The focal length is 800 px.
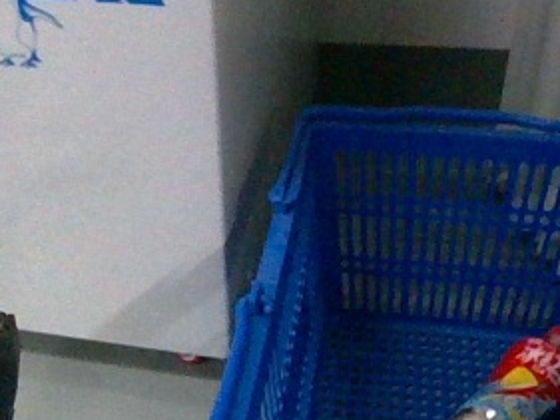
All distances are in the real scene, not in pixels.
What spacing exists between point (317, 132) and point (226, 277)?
6.18 inches

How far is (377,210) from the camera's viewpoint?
78.3 centimetres

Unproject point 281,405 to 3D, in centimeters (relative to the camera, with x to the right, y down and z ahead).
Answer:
(0.1, 14.4, 59.8)

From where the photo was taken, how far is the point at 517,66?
1.034 m

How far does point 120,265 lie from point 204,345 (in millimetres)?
112

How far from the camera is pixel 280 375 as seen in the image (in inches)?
23.22

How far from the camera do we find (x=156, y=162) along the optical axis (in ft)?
2.107

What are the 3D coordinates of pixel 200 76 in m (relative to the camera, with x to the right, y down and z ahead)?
(-0.060, -0.101, 0.594)

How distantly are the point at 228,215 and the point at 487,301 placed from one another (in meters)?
0.304

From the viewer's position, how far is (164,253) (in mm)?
698

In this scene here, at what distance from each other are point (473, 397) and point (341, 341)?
0.501ft

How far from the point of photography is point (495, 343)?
0.819 metres

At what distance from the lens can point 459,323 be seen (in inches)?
32.88

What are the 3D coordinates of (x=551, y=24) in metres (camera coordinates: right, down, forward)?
(0.312, -0.214, 0.904)

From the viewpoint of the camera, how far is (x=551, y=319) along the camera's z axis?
0.814 m

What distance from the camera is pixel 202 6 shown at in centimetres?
56.0
